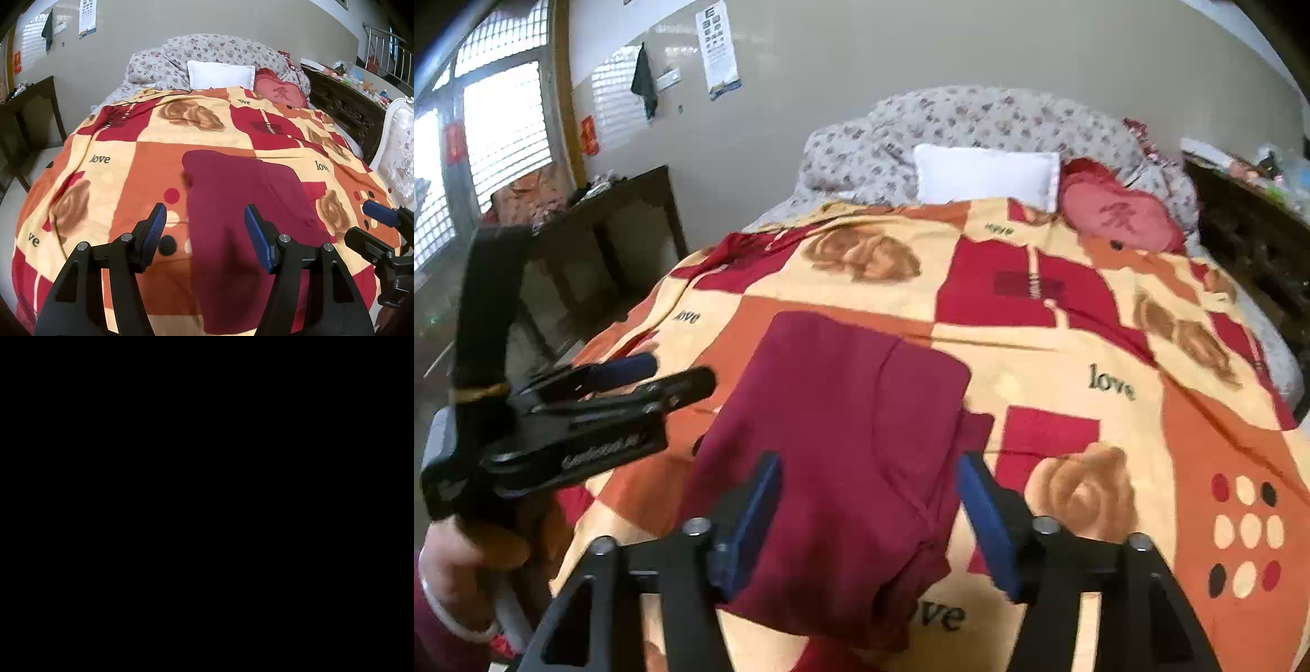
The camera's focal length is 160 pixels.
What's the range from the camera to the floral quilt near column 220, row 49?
approximately 31.4 inches

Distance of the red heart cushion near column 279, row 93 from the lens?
approximately 33.2 inches

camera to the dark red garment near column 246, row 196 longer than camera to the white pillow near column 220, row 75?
no

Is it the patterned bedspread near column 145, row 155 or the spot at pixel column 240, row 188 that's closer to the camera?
the spot at pixel column 240, row 188

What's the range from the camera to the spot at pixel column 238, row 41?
approximately 31.0 inches

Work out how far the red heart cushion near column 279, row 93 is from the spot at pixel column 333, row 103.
approximately 22.9 inches

